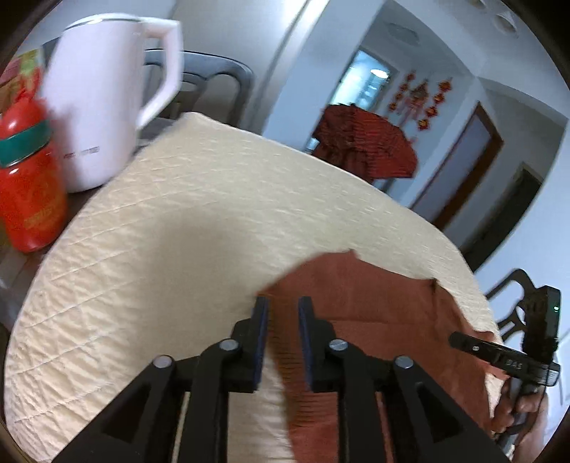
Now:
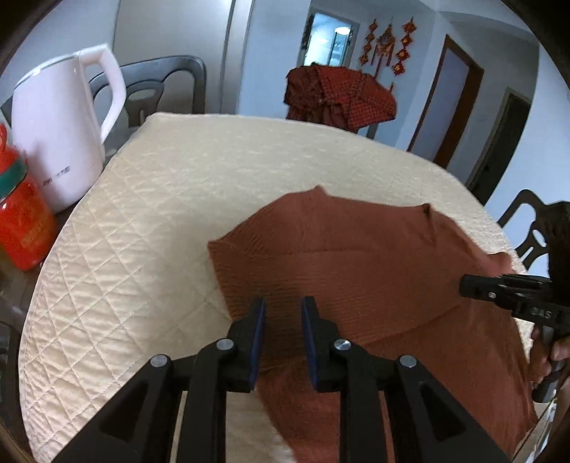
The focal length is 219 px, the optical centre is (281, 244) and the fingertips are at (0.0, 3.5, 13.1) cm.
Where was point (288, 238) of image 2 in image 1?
[319, 293]
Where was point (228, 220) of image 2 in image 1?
[265, 265]
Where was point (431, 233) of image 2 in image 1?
[433, 307]
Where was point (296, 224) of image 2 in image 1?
[329, 282]
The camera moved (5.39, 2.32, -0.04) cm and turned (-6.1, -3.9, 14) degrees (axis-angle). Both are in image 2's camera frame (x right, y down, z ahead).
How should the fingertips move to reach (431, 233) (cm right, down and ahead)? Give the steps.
In image 1: (433, 307)
Lens distortion: too large to triangulate
Estimated depth ~ 24.3 cm
Right of the camera ~ 20.1 cm
Down from the camera ~ -1.5 cm
Offset = (right, down, depth) - fingertips = (20.1, -1.5, 24.3) - (0.0, 3.5, 13.1) = (20.1, -5.0, 11.2) cm
Between the fingers? no
